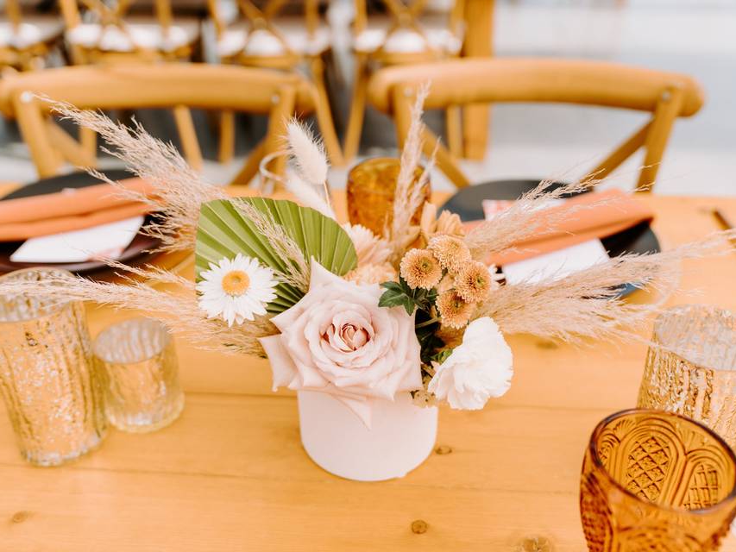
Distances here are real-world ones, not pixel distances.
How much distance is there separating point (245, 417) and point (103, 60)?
2.57 metres

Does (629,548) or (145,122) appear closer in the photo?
(629,548)

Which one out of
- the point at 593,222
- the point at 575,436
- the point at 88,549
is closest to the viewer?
the point at 88,549

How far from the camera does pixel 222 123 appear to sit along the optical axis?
298cm

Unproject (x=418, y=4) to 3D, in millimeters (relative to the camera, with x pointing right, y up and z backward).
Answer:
(191, 1039, -2692)

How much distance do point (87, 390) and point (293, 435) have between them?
20 centimetres

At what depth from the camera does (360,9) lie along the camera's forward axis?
2.77 m

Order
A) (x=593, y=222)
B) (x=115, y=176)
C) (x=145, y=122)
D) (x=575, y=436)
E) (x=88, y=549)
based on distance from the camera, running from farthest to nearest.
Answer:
(x=145, y=122), (x=115, y=176), (x=593, y=222), (x=575, y=436), (x=88, y=549)

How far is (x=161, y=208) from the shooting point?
1.92ft

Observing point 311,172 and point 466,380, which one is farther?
point 311,172

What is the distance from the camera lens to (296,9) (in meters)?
2.97

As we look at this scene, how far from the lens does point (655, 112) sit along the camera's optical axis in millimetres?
1289

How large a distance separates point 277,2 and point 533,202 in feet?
8.13

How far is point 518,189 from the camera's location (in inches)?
43.2

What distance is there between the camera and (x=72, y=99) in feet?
4.46

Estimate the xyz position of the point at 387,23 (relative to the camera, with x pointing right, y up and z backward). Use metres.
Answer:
(0.08, 1.04, -2.89)

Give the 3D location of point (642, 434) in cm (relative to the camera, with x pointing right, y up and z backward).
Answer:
(20, -12, -52)

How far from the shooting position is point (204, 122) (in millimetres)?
3416

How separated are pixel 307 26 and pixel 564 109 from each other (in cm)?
149

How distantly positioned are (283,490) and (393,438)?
0.38 ft

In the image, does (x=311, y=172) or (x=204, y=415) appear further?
(x=204, y=415)

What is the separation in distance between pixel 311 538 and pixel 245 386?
0.21 metres

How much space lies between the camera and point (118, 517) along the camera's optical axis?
2.00 ft
